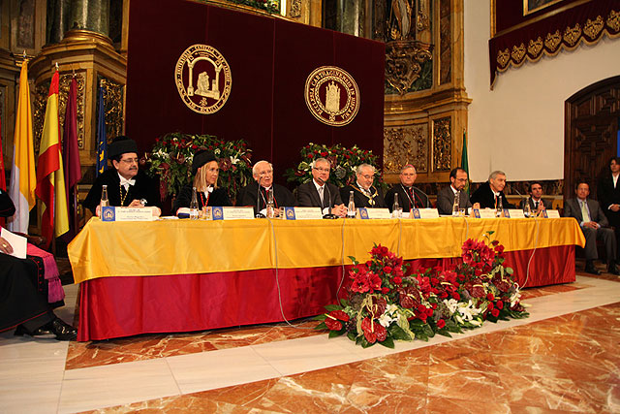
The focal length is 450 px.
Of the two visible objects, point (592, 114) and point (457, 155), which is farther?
point (457, 155)

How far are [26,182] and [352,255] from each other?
133 inches

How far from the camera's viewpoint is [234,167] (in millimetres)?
5055

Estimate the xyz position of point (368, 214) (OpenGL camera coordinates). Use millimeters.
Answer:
(475, -63, -3637)

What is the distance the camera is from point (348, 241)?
3381mm

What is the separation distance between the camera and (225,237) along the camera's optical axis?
2.96m

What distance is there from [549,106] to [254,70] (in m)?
5.01

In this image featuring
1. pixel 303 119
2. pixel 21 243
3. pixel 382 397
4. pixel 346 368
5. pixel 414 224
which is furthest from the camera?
pixel 303 119

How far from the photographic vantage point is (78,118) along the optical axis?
643cm

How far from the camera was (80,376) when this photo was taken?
2232 millimetres

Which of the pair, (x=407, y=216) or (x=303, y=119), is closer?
(x=407, y=216)

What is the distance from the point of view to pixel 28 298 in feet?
8.90

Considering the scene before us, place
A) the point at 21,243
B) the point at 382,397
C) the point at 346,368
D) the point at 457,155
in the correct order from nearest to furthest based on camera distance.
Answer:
1. the point at 382,397
2. the point at 346,368
3. the point at 21,243
4. the point at 457,155

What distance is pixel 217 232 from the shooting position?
293 centimetres

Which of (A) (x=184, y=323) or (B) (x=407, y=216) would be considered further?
(B) (x=407, y=216)

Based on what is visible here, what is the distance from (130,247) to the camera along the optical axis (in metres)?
2.71

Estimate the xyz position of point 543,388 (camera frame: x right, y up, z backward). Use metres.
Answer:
(1.11, -0.86, -2.14)

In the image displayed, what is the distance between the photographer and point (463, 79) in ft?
29.0

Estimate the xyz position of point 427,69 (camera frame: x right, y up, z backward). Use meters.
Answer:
(2.46, 2.88, -9.39)

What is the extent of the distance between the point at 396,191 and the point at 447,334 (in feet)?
7.82

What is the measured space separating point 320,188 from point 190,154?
1.47m

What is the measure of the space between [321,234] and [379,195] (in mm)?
1888

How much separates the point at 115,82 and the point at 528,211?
237 inches
